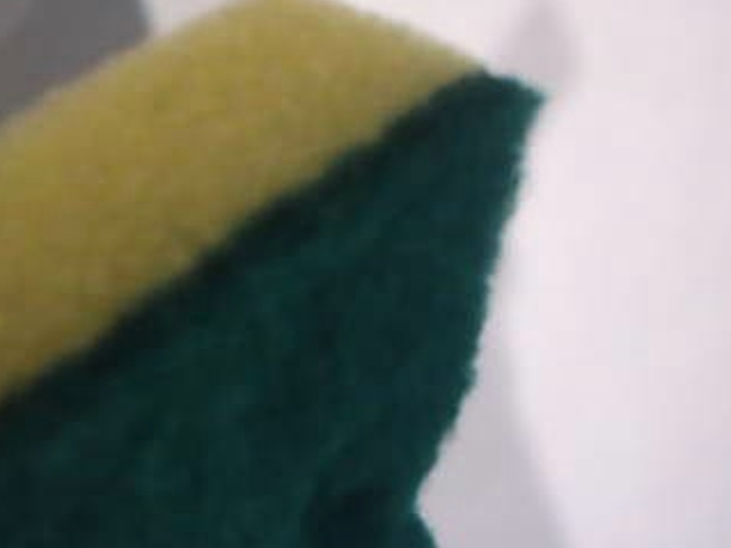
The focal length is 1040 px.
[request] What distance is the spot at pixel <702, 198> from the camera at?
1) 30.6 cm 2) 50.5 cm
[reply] 1
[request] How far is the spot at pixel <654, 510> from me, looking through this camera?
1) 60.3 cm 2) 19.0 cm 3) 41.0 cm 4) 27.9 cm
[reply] 4
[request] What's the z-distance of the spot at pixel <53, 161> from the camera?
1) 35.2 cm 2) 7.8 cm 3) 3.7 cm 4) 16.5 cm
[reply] 2
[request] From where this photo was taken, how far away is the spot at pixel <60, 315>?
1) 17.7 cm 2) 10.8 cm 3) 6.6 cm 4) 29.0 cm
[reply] 3
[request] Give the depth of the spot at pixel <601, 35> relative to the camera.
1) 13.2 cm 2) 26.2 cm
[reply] 2
